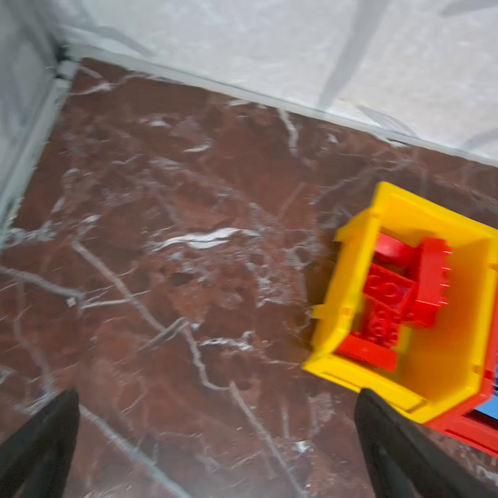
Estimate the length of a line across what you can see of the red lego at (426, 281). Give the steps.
Actual size ~ 8.5 cm
Edge pixels: (424, 326), (430, 237)
Apparent size = sqrt((430 - 424)**2 + (326 - 237)**2) = 89 px
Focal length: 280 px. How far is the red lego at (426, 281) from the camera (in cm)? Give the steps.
Depth = focal length * actual size / apparent size = 280 * 8.5 / 89 = 26.7 cm
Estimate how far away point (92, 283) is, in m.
0.312
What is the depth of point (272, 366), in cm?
30.1
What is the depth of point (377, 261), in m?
0.319
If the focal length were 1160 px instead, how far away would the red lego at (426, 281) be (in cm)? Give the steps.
Depth = focal length * actual size / apparent size = 1160 * 8.5 / 89 = 110.8 cm
